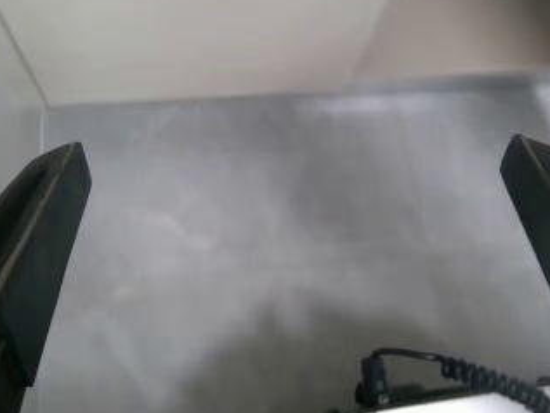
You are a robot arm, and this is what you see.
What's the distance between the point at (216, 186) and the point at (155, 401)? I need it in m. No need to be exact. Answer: 0.31 meters
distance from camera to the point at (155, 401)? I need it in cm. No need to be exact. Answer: 74 centimeters
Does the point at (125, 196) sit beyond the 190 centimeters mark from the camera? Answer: no
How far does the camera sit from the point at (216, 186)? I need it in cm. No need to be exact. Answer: 84 centimeters
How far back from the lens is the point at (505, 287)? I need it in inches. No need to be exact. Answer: 33 inches
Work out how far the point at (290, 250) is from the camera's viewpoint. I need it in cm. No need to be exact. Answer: 83 centimeters
